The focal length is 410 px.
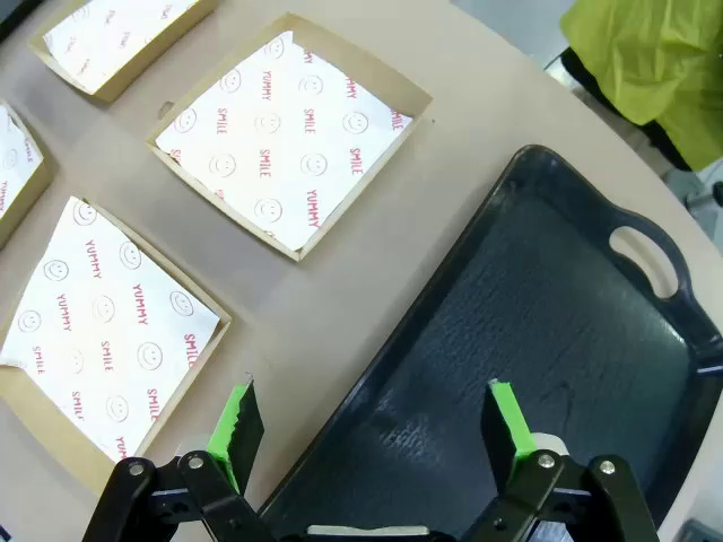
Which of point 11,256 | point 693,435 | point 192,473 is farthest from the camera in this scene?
point 693,435

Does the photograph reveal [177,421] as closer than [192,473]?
No

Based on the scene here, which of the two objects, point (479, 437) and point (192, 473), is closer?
point (192, 473)

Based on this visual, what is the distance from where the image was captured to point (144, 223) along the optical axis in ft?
0.810

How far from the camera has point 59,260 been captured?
0.682 ft

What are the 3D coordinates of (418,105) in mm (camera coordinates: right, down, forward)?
(42, -131, 286)

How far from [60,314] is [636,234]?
1.440 feet

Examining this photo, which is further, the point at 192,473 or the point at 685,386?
the point at 685,386

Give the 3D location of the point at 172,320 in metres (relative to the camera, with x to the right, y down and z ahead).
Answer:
(-0.120, 0.025, 0.239)

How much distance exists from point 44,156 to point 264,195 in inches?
7.58

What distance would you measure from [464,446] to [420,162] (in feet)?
0.643

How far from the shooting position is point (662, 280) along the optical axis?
0.933 ft

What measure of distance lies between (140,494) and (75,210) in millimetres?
205

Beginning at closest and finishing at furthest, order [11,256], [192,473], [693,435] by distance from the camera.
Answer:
[192,473] → [11,256] → [693,435]

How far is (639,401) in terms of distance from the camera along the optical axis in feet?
0.880

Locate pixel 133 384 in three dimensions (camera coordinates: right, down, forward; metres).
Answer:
(-0.147, 0.067, 0.229)

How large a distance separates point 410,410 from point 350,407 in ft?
0.138

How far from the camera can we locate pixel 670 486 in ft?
0.795

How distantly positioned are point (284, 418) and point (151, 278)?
0.118 meters

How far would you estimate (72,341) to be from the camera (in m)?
0.225

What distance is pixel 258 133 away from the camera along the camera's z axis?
267mm

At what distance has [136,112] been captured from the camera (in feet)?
0.847

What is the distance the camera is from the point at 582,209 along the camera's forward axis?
0.909 ft
